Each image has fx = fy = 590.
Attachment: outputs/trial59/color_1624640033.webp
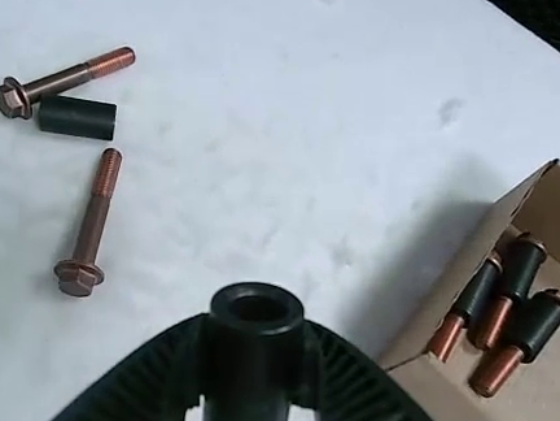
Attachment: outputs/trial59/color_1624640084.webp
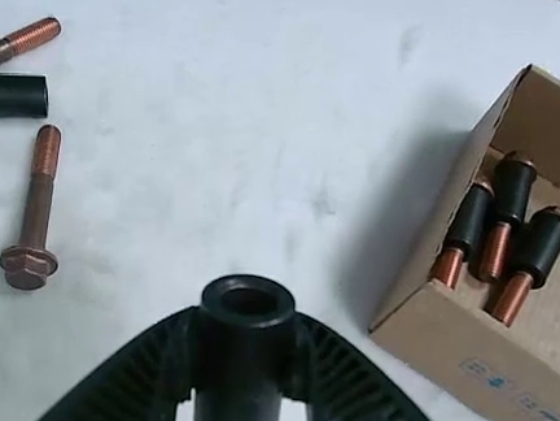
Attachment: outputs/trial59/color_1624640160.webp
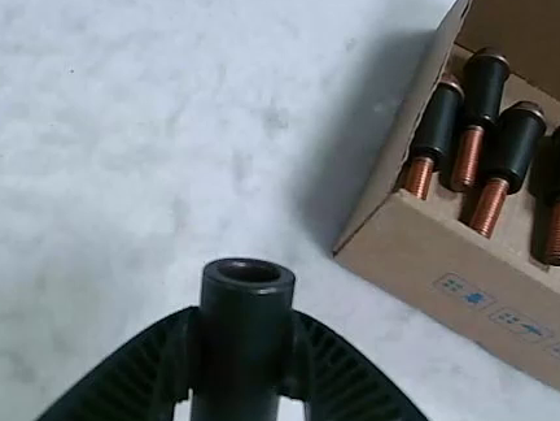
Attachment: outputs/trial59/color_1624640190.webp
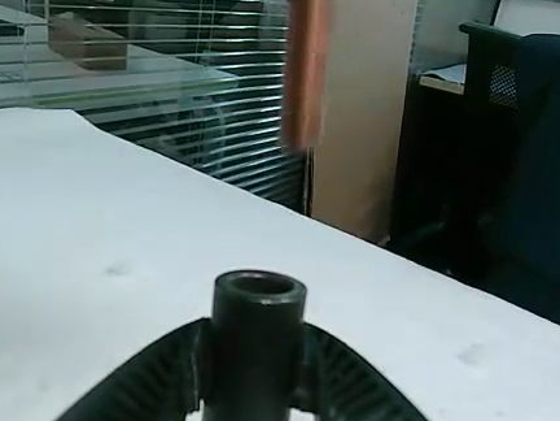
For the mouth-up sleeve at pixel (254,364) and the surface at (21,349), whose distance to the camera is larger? surface at (21,349)
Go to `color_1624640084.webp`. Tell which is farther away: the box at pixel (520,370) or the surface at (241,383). box at pixel (520,370)
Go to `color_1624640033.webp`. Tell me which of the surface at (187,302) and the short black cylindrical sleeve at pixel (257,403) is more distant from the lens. surface at (187,302)
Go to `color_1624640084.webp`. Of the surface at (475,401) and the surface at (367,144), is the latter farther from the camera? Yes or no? Yes
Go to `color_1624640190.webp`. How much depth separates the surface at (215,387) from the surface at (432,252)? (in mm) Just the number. 512
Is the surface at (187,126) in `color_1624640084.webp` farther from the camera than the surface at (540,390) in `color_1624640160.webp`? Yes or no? Yes
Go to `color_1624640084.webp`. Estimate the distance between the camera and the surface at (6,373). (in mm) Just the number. 207
